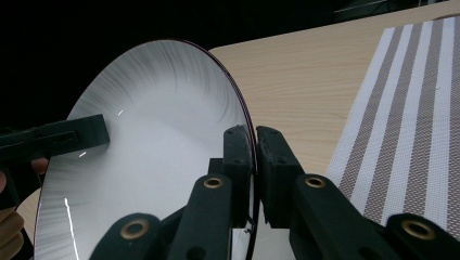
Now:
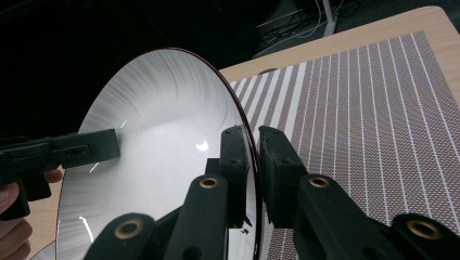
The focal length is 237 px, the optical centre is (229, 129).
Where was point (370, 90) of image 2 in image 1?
out of view
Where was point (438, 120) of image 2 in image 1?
out of view
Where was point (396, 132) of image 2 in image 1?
out of view
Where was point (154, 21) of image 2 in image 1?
out of view
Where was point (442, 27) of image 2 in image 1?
out of view
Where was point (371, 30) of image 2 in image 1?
out of view
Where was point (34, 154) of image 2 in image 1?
moved
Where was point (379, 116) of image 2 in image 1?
out of view
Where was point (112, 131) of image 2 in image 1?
moved
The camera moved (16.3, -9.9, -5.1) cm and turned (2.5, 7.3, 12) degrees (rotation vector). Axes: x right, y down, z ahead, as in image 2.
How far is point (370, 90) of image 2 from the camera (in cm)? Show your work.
In image 1: out of view, so can't triangulate
Estimated depth ≈ 27.8 cm
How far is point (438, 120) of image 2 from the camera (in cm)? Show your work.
In image 1: out of view, so can't triangulate
Estimated depth ≈ 21.2 cm
